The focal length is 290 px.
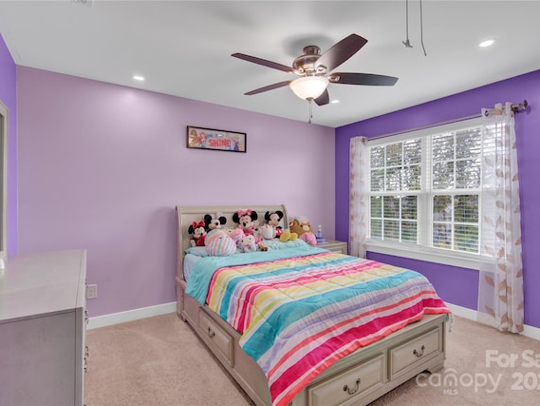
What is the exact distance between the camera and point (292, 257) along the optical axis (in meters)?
3.00

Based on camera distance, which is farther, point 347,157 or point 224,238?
point 347,157

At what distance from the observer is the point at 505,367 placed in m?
2.24

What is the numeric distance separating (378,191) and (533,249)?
6.33ft

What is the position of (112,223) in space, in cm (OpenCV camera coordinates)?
(-166, 22, 314)

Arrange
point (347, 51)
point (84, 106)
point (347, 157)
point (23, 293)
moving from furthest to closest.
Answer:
point (347, 157) → point (84, 106) → point (347, 51) → point (23, 293)

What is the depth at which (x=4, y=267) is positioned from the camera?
1612mm

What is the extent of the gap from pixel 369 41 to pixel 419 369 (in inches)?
96.6

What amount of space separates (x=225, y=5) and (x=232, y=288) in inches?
75.2

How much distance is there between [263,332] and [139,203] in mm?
2214

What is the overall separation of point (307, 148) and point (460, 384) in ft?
11.3

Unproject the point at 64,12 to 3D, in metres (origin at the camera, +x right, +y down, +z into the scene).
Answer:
(-1.35, -1.24, 1.96)

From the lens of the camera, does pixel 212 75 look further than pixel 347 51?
Yes

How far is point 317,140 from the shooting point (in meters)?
4.73

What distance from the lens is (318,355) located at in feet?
5.12

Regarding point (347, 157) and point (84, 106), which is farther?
point (347, 157)

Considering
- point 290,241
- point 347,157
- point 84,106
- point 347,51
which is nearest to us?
point 347,51

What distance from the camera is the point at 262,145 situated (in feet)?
13.6

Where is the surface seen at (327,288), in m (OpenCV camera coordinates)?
(0.40, 0.59, 1.99)

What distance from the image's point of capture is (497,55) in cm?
239

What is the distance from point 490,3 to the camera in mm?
1756

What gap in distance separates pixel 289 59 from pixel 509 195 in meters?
2.47

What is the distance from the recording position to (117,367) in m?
2.34
